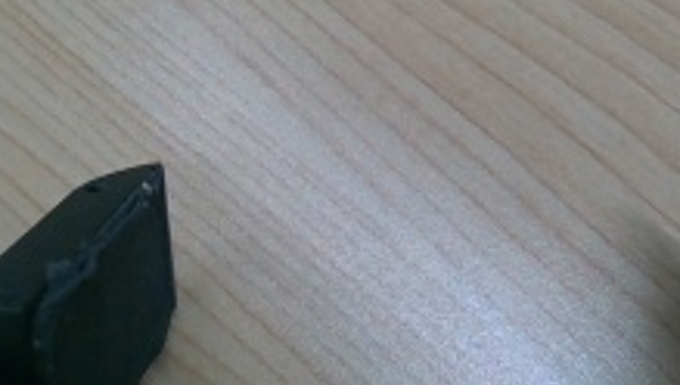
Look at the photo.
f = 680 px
Q1. Can you tell how far pixel <451, 4> is from the camera? Answer in centimetres. Just the number.
A1. 12.9

Q2. pixel <520, 51> further than 8 cm from cam
A2. yep

Q3. Need the farther of pixel <495, 29> and pixel <290, 287> from the camera.
A3. pixel <495, 29>

Q4. Can you tell if pixel <579, 225> is more than 6 cm away from the camera?
A4. yep

Q5. Depth to pixel <231, 336>, please. Answer in centimetres. Just the number.
A5. 10.3

Q6. What's the depth to pixel <402, 82>? Answer in centimetres. Just the number.
A6. 12.1

